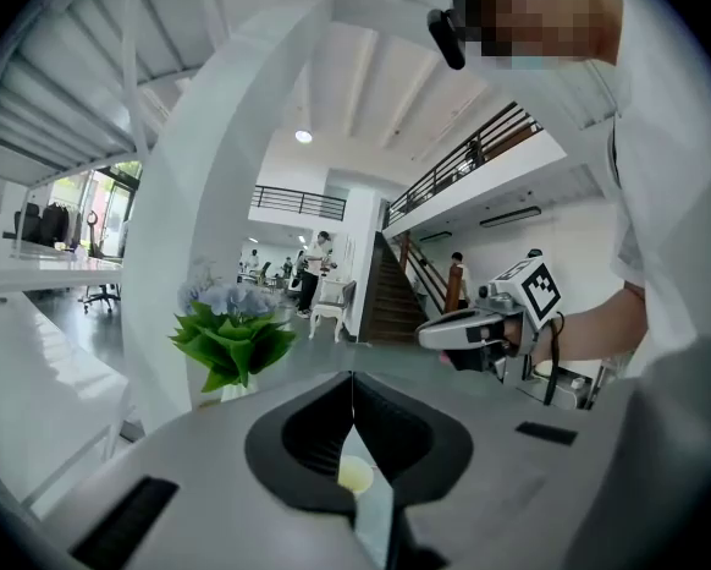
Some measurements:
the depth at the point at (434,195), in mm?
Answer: about 3485 mm
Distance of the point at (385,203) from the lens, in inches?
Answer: about 224 in
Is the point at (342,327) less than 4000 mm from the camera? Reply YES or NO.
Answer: YES
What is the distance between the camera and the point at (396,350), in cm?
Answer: about 224 cm
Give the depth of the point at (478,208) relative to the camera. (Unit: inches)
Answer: about 112 in
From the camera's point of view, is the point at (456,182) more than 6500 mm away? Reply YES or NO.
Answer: NO
